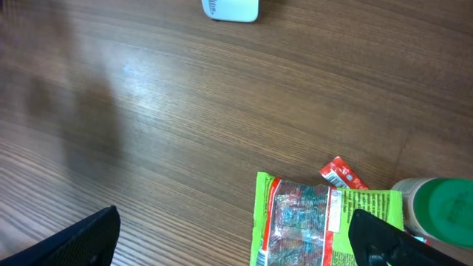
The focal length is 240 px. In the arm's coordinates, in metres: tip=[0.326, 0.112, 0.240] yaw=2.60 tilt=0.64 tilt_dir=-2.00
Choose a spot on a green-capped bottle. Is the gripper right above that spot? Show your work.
Green-capped bottle: pixel (443, 210)
Spot straight below the gripper: (248, 194)
Error right in the image ≈ 0.197 m
Error up in the image ≈ -0.011 m
Image right, in the arm's axes = (cos(yaw), sin(yaw)) = (cos(2.60), sin(2.60)) = (-0.857, 0.516)
Image up, in the arm's axes = (-sin(yaw), cos(yaw)) = (-0.516, -0.857)
Move = error right * image right + error up * image up = 0.197 * (-0.857, 0.516) + (-0.011) * (-0.516, -0.857) = (-0.163, 0.111) m
Goal = tip + move = (0.326, 0.112) + (-0.163, 0.111) = (0.163, 0.223) m
Distance to move = sqrt((-0.163)^2 + 0.111^2) = 0.197 m
Lined up (within 0.02 m)? 0.197 >= 0.02, so no
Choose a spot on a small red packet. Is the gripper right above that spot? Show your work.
Small red packet: pixel (341, 175)
Spot straight below the gripper: (248, 194)
Error right in the image ≈ 0.124 m
Error up in the image ≈ 0.026 m
Image right, in the arm's axes = (cos(yaw), sin(yaw)) = (cos(2.60), sin(2.60)) = (-0.857, 0.516)
Image up, in the arm's axes = (-sin(yaw), cos(yaw)) = (-0.516, -0.857)
Move = error right * image right + error up * image up = 0.124 * (-0.857, 0.516) + 0.026 * (-0.516, -0.857) = (-0.120, 0.042) m
Goal = tip + move = (0.326, 0.112) + (-0.120, 0.042) = (0.206, 0.154) m
Distance to move = sqrt((-0.120)^2 + 0.042^2) = 0.127 m
Lined up (within 0.02 m)? 0.127 >= 0.02, so no
